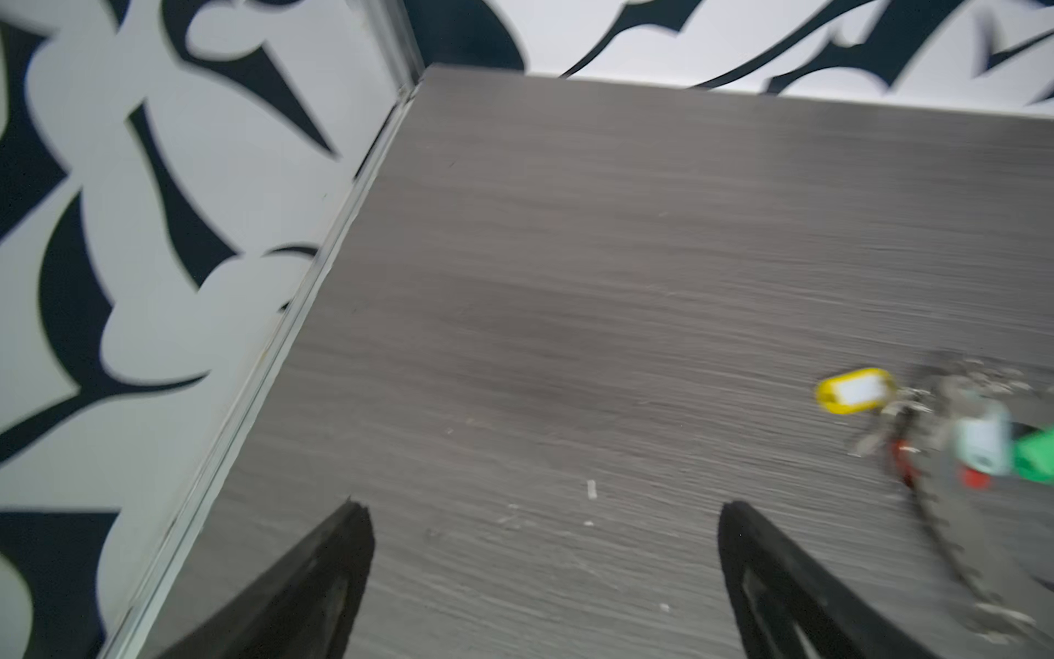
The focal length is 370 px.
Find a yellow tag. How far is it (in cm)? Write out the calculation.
Location: (855, 390)
Opposite edges: (815, 400), (894, 383)
Apparent size = sqrt((894 - 815)^2 + (400 - 383)^2) = 81 px
Real size: about 5.4 cm
Distance from the camera = focal length * real size / apparent size = 370 * 5.4 / 81 = 24.7 cm
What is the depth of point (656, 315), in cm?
28.2
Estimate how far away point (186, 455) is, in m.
0.293
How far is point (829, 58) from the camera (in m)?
0.368
